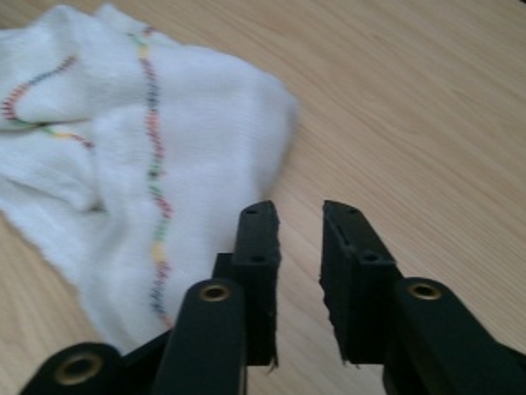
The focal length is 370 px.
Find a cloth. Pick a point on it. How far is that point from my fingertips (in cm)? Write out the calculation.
Where the fingertips would meet: at (296, 226), depth ≈ 11.2 cm
Cloth: at (77, 154), depth ≈ 16.7 cm
Ahead = object depth − fingertip depth = 16.7 − 11.2 = 5.5 cm
Right of the fingertips ≈ -9.4 cm
Down from the fingertips ≈ -2.9 cm
Distance = √(ahead² + right² + down²) = √(5.5² + (-9.4)² + (-2.9)²) = 11.3 cm
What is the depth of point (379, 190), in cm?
21.0
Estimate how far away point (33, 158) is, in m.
0.170
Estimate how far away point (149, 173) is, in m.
0.159
